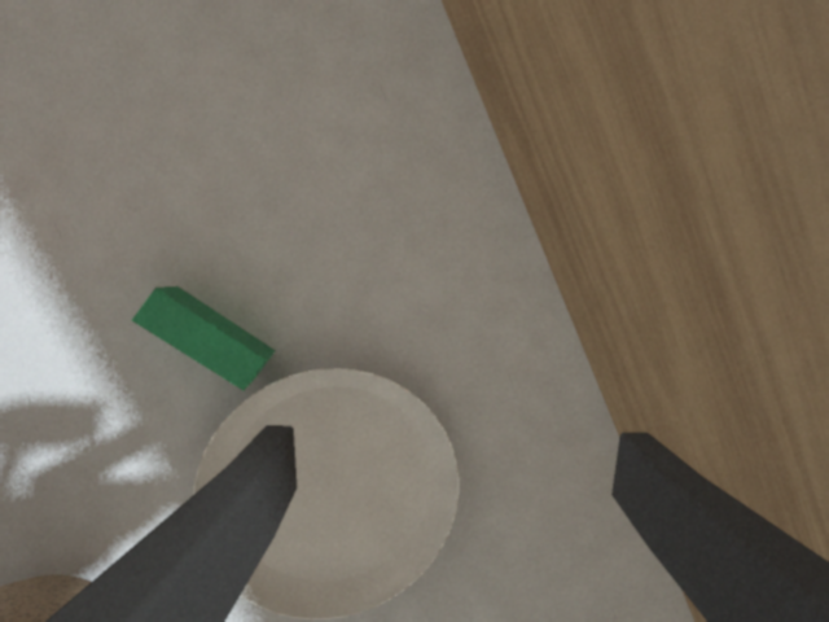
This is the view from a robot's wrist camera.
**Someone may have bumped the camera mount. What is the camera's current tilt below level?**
~80 degrees.

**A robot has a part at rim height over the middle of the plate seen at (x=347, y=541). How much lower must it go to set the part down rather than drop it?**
~0.019 m.

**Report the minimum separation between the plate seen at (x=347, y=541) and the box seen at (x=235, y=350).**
~0.008 m.

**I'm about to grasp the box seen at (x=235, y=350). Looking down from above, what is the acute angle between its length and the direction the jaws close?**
~36 degrees.

